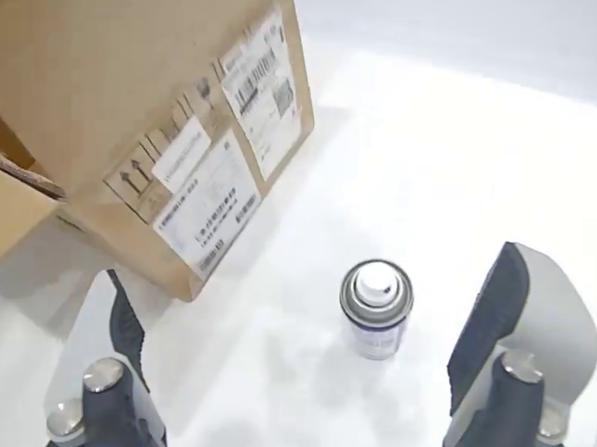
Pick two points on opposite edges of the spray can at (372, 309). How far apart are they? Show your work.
Physical span ≈ 4.0 cm
Opposite edges: (341, 309), (411, 309)
Span in the image = 411 - 341 = 70 px
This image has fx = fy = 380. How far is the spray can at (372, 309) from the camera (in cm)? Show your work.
Depth = focal length · physical span / span in the image = 380 · 4.0 / 70 = 21.7 cm
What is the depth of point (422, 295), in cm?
31.5
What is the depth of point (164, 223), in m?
0.273
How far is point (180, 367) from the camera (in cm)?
32.1
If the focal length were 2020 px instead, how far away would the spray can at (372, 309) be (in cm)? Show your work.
Depth = focal length · physical span / span in the image = 2020 · 4.0 / 70 = 115.4 cm
